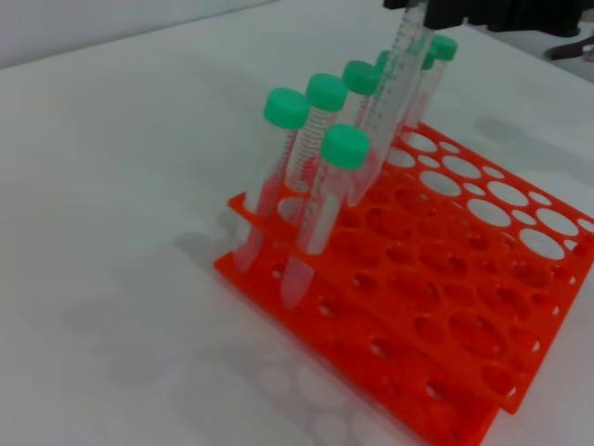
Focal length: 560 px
depth from camera for the surface at column 114, row 311
In inches, please.

11.3

What's the length of the vector from the surface at column 284, row 224 to the tube at column 390, row 93? In inches, please.

3.6

How far is the surface at column 268, row 77 located from the surface at column 70, row 65? In inches, please.

7.0

What's the camera's distance to the tube at column 390, row 93? In inches, please.

12.1

What distance separates the surface at column 320, row 54 from the surface at column 389, row 170? In inches, please.

11.8

